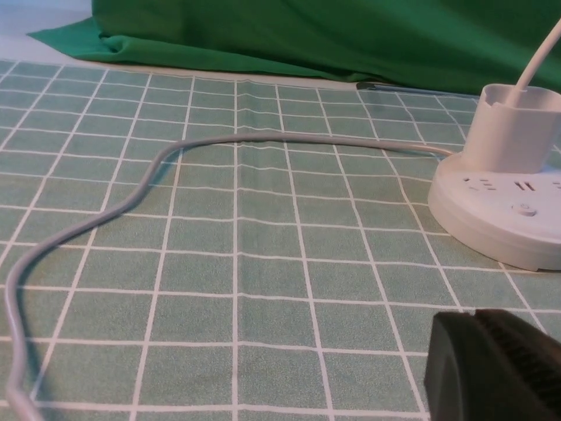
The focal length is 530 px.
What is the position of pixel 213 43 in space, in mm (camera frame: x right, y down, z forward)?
(-81, -201, 638)

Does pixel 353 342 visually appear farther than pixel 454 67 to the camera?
No

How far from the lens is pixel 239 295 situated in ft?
1.081

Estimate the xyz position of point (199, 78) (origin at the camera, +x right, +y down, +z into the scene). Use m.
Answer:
(-0.093, -0.152, 0.610)

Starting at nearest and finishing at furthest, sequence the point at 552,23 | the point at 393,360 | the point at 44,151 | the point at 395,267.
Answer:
the point at 393,360 < the point at 395,267 < the point at 44,151 < the point at 552,23

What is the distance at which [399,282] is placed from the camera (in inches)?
13.96

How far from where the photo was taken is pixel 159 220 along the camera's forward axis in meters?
0.383

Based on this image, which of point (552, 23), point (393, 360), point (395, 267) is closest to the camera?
point (393, 360)

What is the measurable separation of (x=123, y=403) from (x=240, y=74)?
0.456 meters

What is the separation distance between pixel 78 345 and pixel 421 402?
0.186 meters

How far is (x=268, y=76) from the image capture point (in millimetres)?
637

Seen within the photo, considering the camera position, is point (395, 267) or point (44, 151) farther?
point (44, 151)

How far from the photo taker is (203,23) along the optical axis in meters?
0.625

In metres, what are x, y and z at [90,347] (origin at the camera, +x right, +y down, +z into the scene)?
(-0.103, 0.074, 0.285)

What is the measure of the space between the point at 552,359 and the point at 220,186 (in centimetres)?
34.9

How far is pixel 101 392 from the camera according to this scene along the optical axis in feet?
0.862

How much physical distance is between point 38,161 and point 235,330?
0.782ft

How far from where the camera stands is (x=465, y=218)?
1.270ft

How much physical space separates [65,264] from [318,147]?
10.18 inches

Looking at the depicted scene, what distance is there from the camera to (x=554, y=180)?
0.430 meters

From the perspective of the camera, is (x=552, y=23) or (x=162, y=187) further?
(x=552, y=23)

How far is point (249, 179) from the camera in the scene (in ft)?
1.451

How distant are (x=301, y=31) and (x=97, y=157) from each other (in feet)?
1.016
